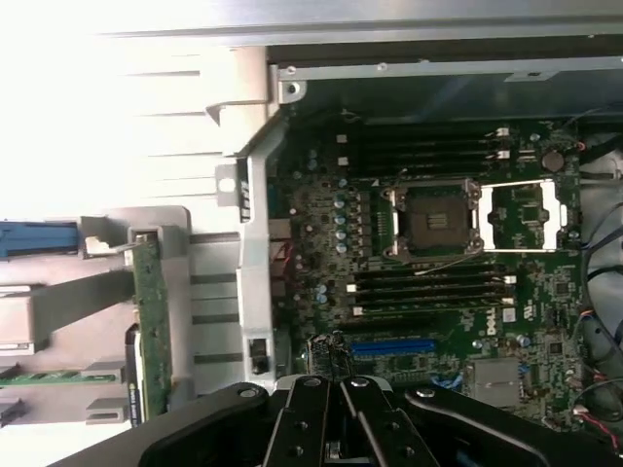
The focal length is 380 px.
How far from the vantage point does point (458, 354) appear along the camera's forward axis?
14.48 inches

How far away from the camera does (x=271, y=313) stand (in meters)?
0.210

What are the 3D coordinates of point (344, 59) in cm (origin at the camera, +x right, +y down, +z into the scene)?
(1.8, -9.7, 20.7)

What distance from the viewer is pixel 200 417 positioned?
8.8 cm

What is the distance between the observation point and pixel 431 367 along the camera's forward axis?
368 millimetres

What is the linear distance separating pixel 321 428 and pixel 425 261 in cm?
29.8

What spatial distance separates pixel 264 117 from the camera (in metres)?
0.208

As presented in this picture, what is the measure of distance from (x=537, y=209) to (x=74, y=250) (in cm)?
42.3

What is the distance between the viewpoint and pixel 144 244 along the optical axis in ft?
1.014

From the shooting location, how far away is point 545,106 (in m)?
0.325

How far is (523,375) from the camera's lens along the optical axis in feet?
1.203

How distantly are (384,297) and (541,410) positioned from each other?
196 millimetres

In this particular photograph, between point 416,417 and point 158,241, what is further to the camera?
point 158,241

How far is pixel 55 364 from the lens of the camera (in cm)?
36.9

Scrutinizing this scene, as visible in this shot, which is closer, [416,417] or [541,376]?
[416,417]

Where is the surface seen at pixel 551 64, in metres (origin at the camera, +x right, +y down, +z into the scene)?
(0.134, -0.096, 0.211)

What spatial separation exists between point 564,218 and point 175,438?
33.6 cm

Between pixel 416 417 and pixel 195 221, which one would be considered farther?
pixel 195 221

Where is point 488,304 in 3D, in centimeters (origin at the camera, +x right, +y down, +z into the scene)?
(16.5, 6.1, 35.4)

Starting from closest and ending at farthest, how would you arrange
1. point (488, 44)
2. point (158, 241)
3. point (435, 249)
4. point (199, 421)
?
point (199, 421) → point (488, 44) → point (158, 241) → point (435, 249)

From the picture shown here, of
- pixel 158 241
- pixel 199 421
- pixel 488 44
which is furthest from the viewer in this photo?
pixel 158 241

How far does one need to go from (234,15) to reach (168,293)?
0.277 metres

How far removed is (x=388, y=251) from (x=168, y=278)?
213 mm
